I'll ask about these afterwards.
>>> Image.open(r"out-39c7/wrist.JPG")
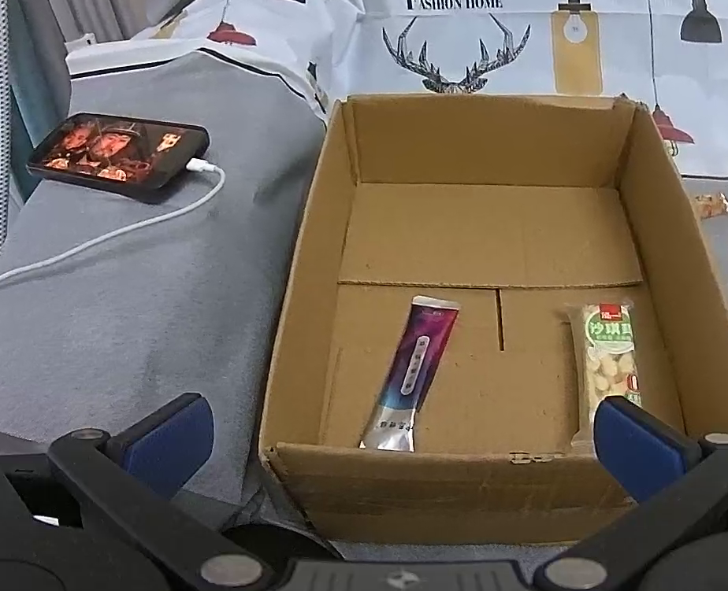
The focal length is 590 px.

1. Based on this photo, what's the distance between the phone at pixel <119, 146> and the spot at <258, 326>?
18.2 centimetres
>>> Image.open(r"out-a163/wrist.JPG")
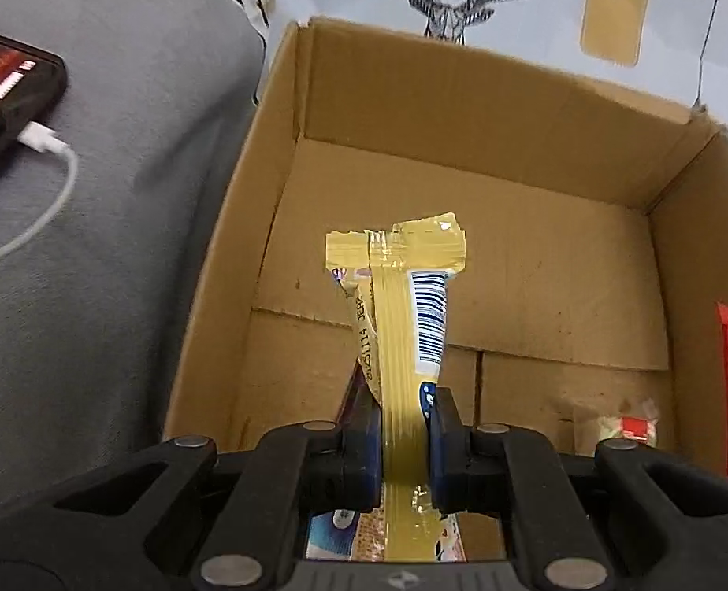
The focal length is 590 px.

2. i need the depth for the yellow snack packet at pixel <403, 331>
14.5 centimetres
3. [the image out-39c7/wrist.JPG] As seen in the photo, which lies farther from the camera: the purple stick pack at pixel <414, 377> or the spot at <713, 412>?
The purple stick pack at pixel <414, 377>
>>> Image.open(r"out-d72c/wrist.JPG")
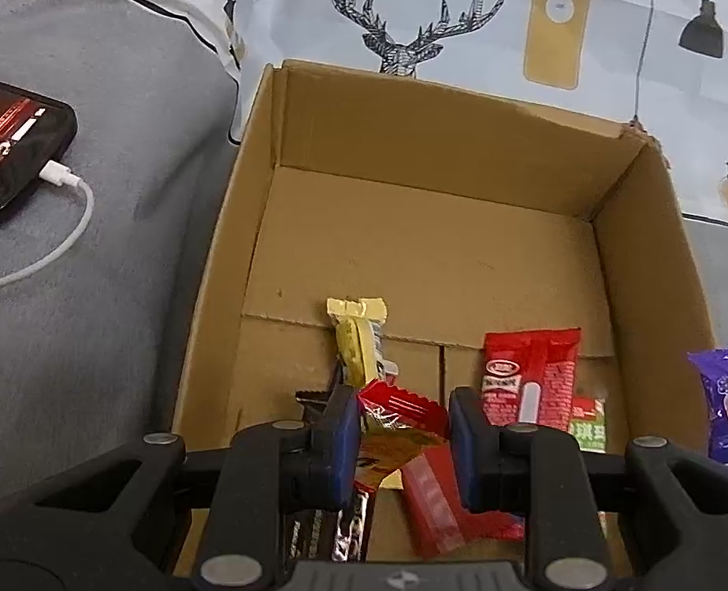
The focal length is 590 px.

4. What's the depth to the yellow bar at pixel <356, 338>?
35.1 centimetres
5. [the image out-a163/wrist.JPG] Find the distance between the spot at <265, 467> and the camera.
8.7 centimetres
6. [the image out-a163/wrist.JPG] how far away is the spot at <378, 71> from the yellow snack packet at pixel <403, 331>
23.6 centimetres
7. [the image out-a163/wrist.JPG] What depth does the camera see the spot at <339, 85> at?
34.5 centimetres
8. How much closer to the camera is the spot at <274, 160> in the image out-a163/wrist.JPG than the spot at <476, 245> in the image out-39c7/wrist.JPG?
19.0 centimetres
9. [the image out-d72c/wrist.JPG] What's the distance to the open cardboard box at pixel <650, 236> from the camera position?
37.2 centimetres
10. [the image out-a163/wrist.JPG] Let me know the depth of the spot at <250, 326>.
32.4 centimetres
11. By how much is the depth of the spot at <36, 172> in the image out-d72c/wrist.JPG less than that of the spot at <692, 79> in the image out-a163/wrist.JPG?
22.4 centimetres
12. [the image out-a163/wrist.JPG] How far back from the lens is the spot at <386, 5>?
48.2 centimetres
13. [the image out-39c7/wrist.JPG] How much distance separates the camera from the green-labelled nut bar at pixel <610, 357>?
39.0 centimetres
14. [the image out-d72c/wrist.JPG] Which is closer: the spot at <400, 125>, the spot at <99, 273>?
The spot at <99, 273>
